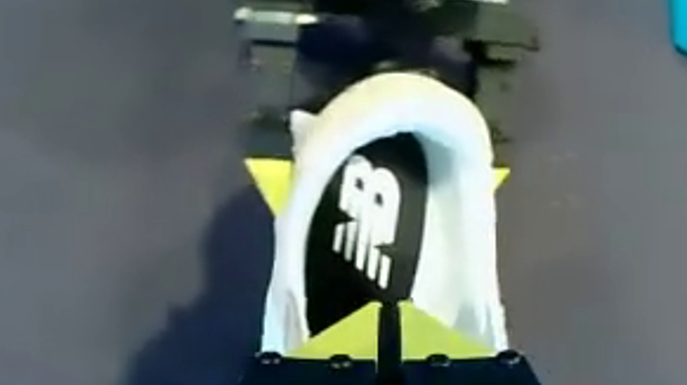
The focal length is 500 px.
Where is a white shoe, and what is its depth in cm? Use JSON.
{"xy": [430, 107], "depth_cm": 16.1}
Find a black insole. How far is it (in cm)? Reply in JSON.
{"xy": [371, 213], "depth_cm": 22.5}
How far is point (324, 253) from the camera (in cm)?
21.7
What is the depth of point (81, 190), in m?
0.237
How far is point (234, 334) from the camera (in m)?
0.243
